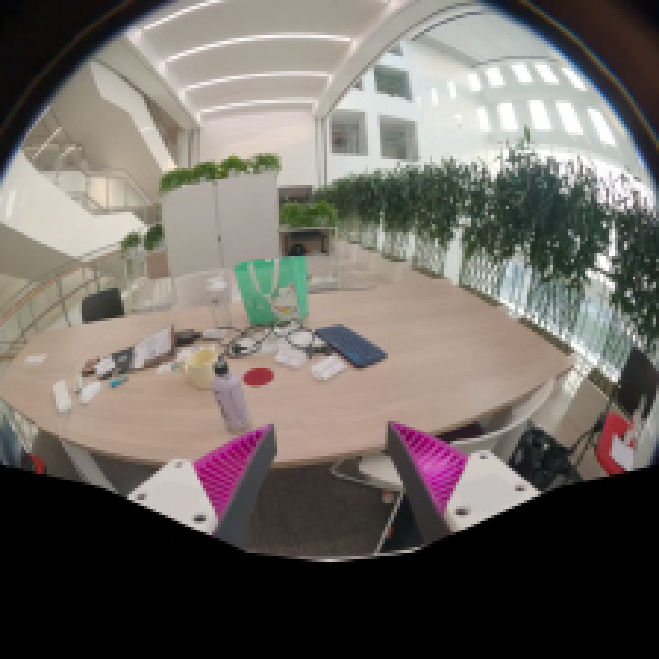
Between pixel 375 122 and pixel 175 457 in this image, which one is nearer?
pixel 175 457

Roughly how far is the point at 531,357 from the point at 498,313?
44.5 centimetres

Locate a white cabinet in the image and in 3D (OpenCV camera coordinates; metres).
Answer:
[219,222], at (-1.341, -1.269, 2.686)

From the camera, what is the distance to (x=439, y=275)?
3058mm

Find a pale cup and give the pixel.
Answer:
[201, 366]

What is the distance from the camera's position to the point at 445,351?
2.701 ft

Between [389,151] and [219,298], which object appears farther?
[389,151]

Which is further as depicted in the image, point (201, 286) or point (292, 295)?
point (201, 286)

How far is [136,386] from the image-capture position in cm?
63.7

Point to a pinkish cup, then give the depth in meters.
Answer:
[230,404], 0.477 meters

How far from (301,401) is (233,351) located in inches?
13.45

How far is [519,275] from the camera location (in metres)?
1.832

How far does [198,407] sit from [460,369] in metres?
0.769

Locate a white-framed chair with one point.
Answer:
(507,428)

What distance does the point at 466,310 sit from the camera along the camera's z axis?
1.164 m

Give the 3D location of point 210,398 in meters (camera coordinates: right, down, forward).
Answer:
(-0.328, 0.192, 0.626)

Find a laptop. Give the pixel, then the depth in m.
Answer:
[130, 357], 0.769 m

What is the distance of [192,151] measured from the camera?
13.568 feet

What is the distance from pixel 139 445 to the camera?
17.12 inches

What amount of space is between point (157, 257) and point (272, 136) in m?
3.871

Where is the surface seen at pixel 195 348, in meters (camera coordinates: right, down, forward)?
(-0.507, 0.077, 0.866)

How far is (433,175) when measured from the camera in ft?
8.694

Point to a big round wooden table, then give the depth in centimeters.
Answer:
(413, 330), 97.6 centimeters
